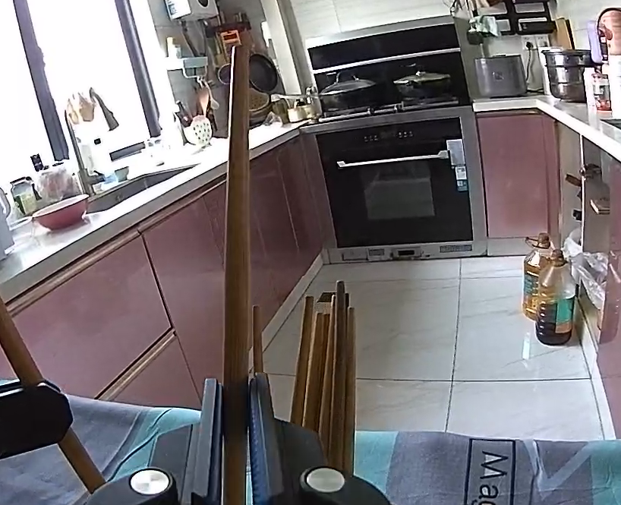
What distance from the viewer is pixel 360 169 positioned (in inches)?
92.18

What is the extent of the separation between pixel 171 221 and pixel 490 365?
3.860 ft

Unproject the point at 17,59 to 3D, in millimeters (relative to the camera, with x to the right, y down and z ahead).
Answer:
(-1119, -794, 1463)

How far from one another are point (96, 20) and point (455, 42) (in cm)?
186.8

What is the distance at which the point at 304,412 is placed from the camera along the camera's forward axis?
0.706ft

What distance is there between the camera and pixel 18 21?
1.451 metres

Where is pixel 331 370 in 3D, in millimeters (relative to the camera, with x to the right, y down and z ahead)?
(11, 55, 217)

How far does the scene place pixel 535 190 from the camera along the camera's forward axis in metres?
2.102

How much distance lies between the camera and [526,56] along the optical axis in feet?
7.254

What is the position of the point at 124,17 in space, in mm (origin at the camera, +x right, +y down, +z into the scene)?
(-923, -1260, 2086)

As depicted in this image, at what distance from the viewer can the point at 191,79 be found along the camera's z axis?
92.02 inches

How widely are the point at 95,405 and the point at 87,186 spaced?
134.3 cm

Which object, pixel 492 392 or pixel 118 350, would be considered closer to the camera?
pixel 118 350

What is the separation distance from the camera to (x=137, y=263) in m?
1.147

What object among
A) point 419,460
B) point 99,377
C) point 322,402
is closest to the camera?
point 322,402

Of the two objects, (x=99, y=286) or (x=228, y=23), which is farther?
(x=228, y=23)

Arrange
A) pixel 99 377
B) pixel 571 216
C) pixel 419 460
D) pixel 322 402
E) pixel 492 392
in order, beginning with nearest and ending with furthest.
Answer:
pixel 322 402 → pixel 419 460 → pixel 99 377 → pixel 492 392 → pixel 571 216

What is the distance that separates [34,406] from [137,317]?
3.607 feet

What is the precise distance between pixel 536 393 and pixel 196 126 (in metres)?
1.957

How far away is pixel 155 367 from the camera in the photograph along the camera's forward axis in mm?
1187

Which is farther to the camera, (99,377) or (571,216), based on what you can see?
(571,216)

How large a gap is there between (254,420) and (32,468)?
1.387ft

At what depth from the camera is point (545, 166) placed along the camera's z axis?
2038 millimetres
